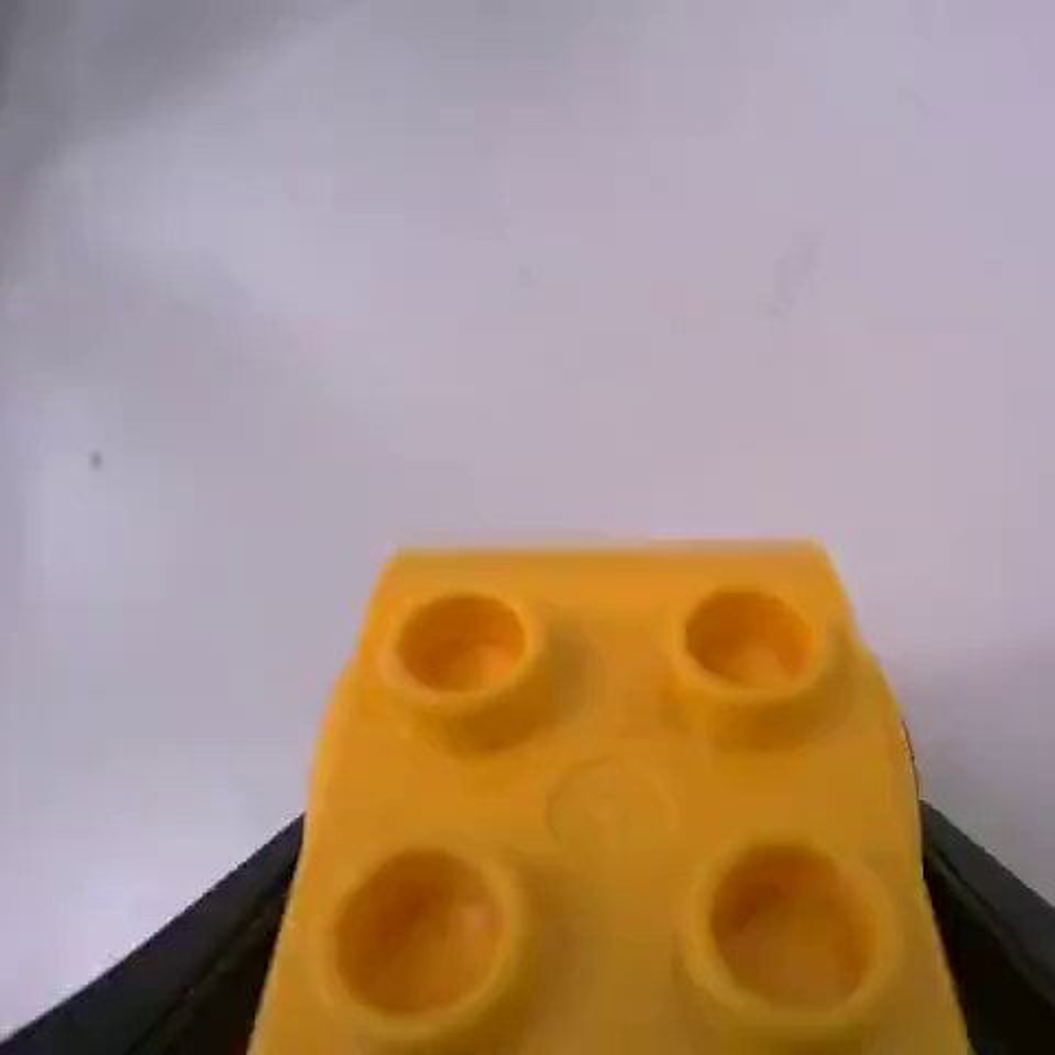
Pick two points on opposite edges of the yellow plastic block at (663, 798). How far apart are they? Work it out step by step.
Physical size ≈ 4.7 cm
Edge pixels: (308, 798), (917, 798)
Apparent size = 917 - 308 = 609 px
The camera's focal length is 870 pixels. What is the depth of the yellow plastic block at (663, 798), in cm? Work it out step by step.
Depth = focal length * physical size / apparent size = 870 * 4.7 / 609 = 6.7 cm
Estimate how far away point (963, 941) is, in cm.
6.4
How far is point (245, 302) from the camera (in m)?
0.245
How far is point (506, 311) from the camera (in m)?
0.197
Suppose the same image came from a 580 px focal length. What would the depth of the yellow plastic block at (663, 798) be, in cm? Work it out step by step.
Depth = focal length * physical size / apparent size = 580 * 4.7 / 609 = 4.5 cm
